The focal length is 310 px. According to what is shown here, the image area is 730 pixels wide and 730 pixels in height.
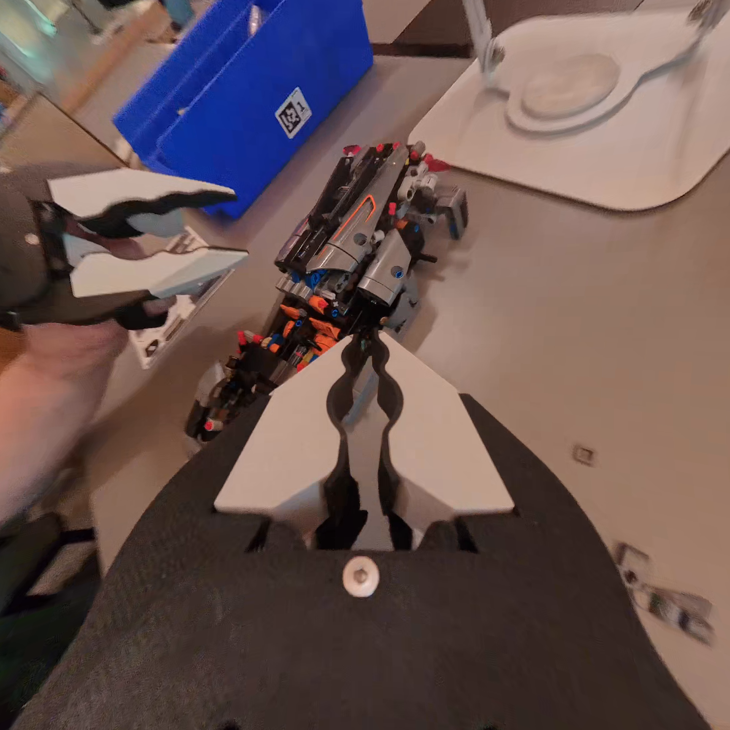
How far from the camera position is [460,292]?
0.22m

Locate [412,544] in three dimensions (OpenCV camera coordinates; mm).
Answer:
(26, 100, 170)

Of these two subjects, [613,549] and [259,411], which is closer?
[259,411]

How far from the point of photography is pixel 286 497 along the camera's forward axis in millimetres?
65

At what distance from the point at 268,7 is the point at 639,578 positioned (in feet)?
2.30

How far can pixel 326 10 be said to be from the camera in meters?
0.32

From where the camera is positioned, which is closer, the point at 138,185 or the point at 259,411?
the point at 259,411

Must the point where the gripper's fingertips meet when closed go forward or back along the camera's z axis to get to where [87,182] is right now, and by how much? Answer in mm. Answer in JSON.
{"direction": "forward", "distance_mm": 34}

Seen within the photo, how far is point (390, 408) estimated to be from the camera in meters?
0.10

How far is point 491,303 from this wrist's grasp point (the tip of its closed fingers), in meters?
0.10

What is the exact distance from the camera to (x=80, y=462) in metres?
0.33

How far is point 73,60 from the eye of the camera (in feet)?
5.36

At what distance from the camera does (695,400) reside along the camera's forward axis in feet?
0.47

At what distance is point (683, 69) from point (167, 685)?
37.4 centimetres

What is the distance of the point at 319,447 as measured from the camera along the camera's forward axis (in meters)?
0.08

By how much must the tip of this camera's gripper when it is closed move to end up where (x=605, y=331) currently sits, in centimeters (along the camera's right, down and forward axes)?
(13.3, -0.4, 1.7)

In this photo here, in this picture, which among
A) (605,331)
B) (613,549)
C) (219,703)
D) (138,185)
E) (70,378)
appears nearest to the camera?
(219,703)

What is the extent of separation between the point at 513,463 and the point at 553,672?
3.9 cm

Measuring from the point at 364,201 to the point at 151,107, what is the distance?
43.2cm

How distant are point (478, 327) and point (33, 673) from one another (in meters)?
0.45

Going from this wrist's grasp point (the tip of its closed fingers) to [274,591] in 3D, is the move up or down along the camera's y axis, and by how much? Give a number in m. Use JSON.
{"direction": "down", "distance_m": 0.050}

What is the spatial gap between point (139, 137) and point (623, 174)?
0.56 m

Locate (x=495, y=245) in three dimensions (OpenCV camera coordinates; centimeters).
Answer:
(9.3, -8.6, 21.9)

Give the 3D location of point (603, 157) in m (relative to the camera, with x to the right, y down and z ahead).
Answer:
(0.160, -0.139, 0.206)

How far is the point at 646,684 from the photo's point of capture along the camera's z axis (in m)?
0.04

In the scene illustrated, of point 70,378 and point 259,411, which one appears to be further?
point 70,378

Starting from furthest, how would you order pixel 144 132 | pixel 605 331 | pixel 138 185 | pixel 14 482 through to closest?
pixel 144 132 → pixel 14 482 → pixel 138 185 → pixel 605 331
